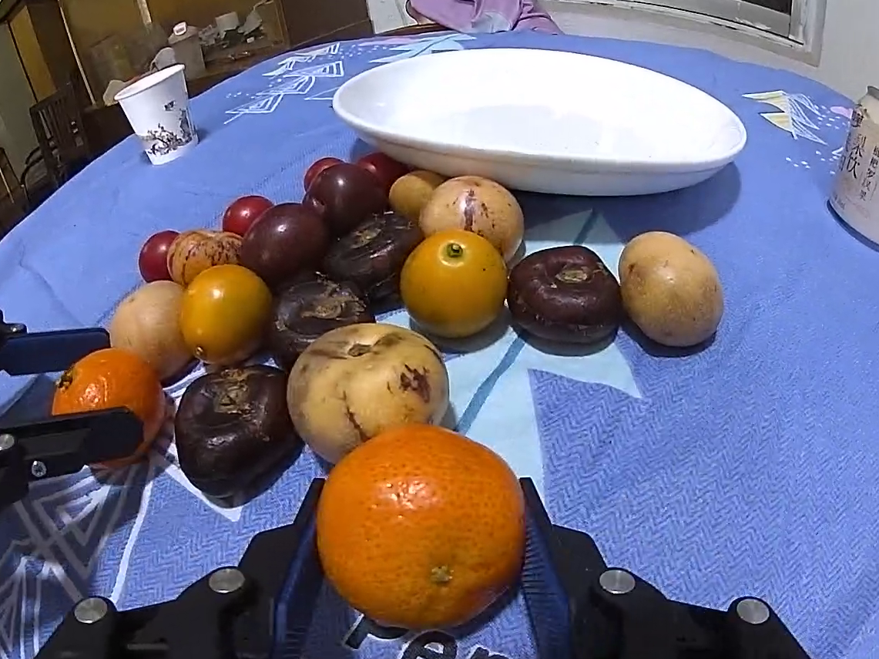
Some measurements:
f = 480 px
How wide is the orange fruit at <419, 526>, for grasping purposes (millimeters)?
The breadth of the orange fruit at <419, 526> is about 44 mm.
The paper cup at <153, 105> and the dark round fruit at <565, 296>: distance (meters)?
Measured in 3D, the distance from the paper cup at <153, 105> to the dark round fruit at <565, 296> is 0.401 m.
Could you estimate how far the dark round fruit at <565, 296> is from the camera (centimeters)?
The dark round fruit at <565, 296> is at a depth of 15.5 cm.
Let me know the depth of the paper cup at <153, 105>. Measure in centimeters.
From where the picture was taken, the paper cup at <153, 105> is about 32.7 cm away.
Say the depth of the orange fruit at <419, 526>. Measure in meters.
The range from the camera to the orange fruit at <419, 526> is 0.086 m.
